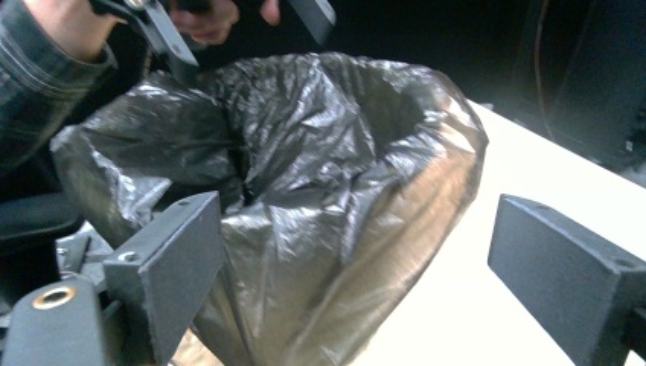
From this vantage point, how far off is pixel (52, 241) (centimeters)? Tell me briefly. Depth: 46.5 centimetres.
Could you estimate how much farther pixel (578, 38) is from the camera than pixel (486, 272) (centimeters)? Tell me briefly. Roughly 94.1 centimetres.
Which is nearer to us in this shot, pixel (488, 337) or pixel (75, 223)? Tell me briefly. Pixel (488, 337), it seems.
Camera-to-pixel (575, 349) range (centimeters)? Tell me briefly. About 6.9 centimetres.
